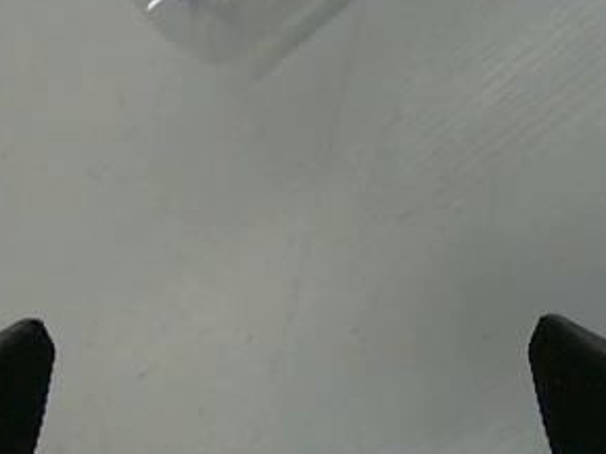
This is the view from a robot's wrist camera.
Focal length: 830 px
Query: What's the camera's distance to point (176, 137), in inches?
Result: 12.9 in
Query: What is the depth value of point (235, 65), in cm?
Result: 31.5 cm
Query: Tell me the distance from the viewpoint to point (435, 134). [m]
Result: 0.290 m
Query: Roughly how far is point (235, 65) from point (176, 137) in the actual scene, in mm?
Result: 38 mm
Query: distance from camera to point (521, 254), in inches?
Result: 11.2 in
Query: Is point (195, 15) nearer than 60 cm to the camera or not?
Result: yep
